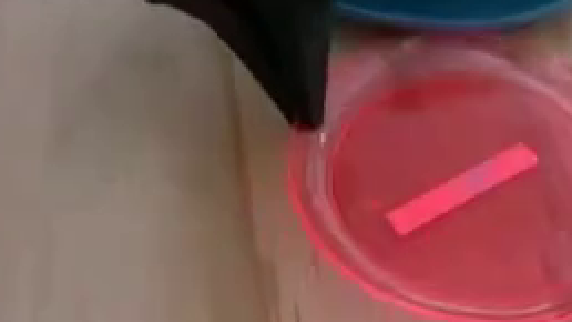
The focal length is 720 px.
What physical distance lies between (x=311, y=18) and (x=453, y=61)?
0.094 meters

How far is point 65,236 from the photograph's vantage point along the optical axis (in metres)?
0.282

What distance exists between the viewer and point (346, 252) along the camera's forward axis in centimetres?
28.1

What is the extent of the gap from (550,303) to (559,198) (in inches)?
2.06

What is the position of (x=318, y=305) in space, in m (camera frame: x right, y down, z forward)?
(0.012, 0.054, 0.267)

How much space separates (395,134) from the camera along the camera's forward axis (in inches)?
12.48

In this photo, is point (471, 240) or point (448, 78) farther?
point (448, 78)

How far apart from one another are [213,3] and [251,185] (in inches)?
2.78

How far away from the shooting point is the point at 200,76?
0.332 metres

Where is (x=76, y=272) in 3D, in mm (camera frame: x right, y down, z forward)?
(-74, 41, 274)

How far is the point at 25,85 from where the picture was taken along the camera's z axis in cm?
32.4

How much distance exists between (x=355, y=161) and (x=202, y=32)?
9.6 centimetres

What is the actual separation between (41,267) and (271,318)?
8.4cm

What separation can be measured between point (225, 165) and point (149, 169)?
2.9cm

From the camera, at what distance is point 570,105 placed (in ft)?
1.087

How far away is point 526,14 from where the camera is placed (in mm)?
341

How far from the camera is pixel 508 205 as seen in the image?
29.6cm

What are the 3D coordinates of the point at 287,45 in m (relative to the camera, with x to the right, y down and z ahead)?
(0.002, -0.043, 0.282)

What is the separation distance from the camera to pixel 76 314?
0.263 m

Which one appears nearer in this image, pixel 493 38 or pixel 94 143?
pixel 94 143

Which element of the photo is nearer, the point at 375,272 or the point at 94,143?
the point at 375,272

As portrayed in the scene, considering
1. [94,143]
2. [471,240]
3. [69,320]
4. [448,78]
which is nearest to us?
[69,320]

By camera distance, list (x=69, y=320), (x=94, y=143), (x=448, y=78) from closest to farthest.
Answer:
(x=69, y=320)
(x=94, y=143)
(x=448, y=78)
